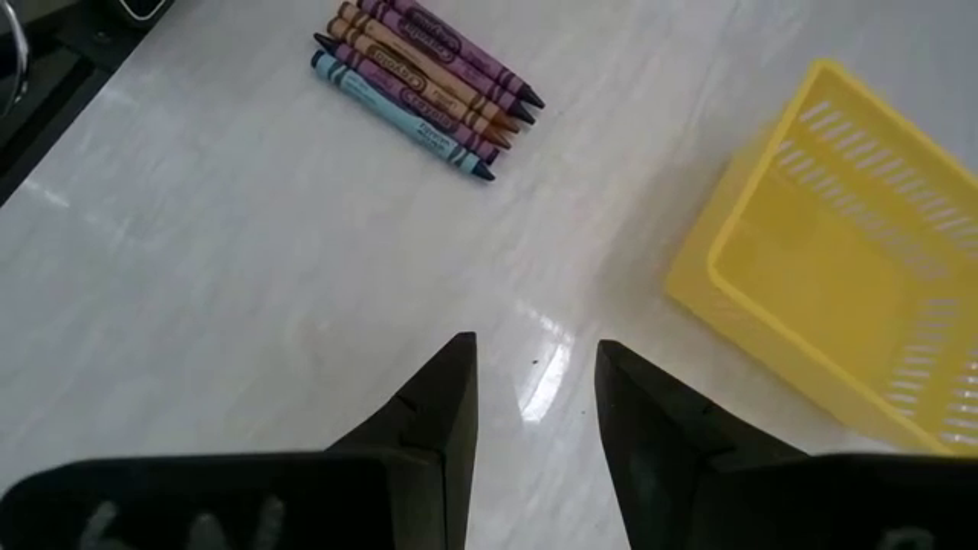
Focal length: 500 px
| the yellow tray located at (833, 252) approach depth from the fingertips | 146 mm |
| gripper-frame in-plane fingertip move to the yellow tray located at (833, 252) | Right by 163 mm, down by 22 mm |
